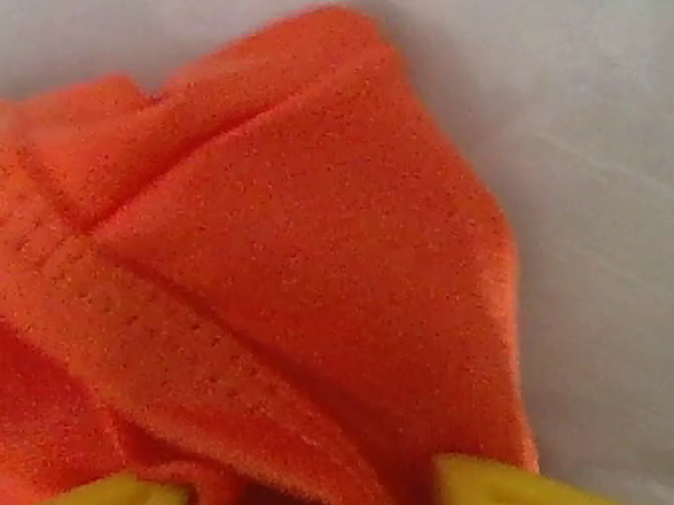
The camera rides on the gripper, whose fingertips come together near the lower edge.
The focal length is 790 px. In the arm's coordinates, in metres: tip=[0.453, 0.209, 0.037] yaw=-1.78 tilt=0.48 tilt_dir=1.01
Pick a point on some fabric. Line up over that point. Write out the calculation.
Fabric: at (230, 284)
Going straight down, the gripper lands at: (317, 496)
Error right in the image ≈ -0.008 m
Error up in the image ≈ 0.027 m
Image right, in the arm's axes = (cos(yaw), sin(yaw)) = (cos(-1.78), sin(-1.78)) = (-0.208, -0.978)
Image up, in the arm's axes = (-sin(yaw), cos(yaw)) = (0.978, -0.208)
Move = error right × image right + error up × image up = -0.008 × (-0.208, -0.978) + 0.027 × (0.978, -0.208) = (0.028, 0.002) m
New position = tip + move = (0.453, 0.209) + (0.028, 0.002) = (0.481, 0.211) m
Distance to move = √(0.028² + 0.002²) = 0.028 m
Lined up already (within 0.02 m)? 0.028 ≥ 0.02, so no
